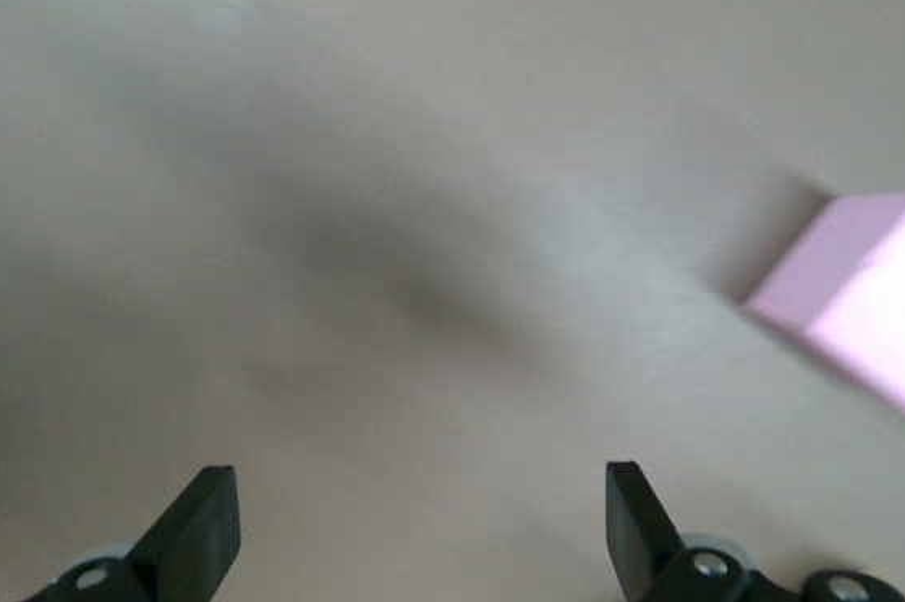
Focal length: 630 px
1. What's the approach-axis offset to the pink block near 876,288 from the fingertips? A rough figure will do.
About 0.06 m along the axis.
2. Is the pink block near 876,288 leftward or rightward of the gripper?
Easy: right.
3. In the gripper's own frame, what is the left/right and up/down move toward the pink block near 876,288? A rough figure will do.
Move the gripper 0.16 m right and 0.04 m up.
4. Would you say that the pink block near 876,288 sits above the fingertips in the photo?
Yes.
